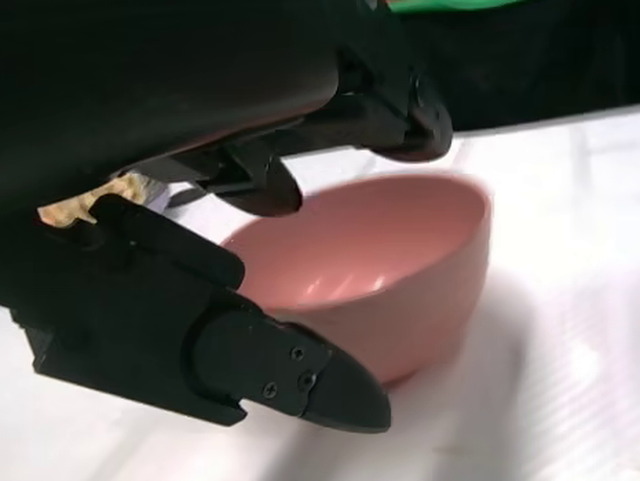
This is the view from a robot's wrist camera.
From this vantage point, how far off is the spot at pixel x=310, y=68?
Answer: 8.4 centimetres
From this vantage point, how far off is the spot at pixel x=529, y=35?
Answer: 78.9 centimetres
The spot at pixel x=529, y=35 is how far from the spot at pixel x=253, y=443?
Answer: 76.8 centimetres
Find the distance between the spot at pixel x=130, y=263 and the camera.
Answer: 9.5 centimetres
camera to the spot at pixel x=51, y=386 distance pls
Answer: 30.6 centimetres
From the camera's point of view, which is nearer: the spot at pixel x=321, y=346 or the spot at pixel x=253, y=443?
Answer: the spot at pixel x=321, y=346
